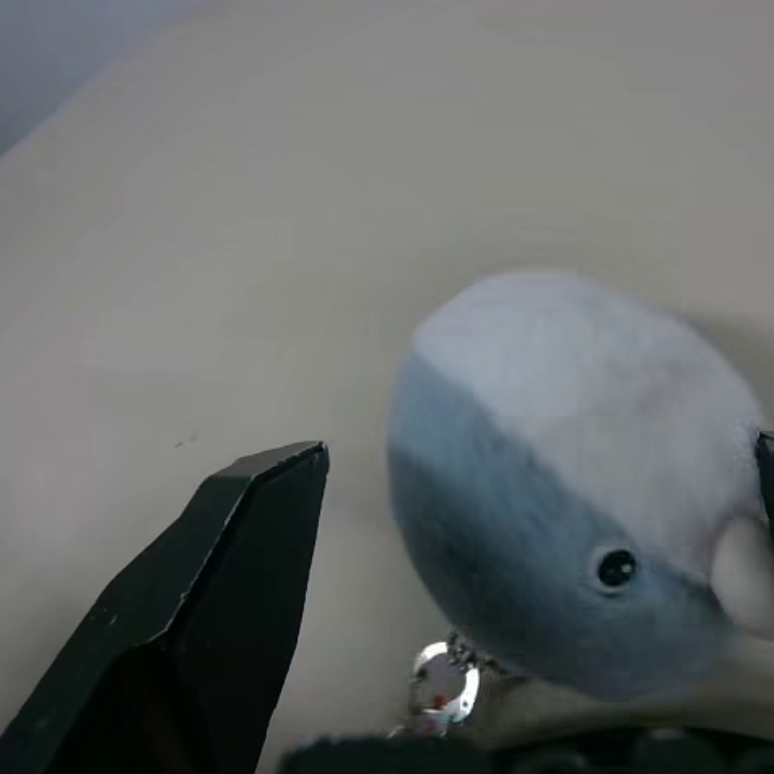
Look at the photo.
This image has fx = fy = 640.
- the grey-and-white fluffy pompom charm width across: 58 mm
